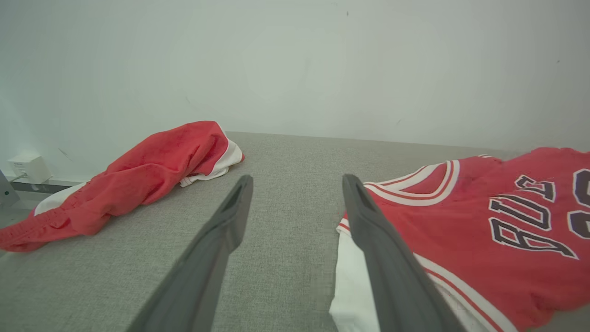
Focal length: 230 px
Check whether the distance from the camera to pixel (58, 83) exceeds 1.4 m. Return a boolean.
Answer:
False
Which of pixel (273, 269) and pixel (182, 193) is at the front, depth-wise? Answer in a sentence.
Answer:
The nearer to the camera, of pixel (273, 269) and pixel (182, 193), is pixel (273, 269).
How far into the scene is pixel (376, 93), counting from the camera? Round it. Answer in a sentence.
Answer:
From the lens, pixel (376, 93) is about 0.58 m away.
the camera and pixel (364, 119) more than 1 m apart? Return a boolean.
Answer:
False
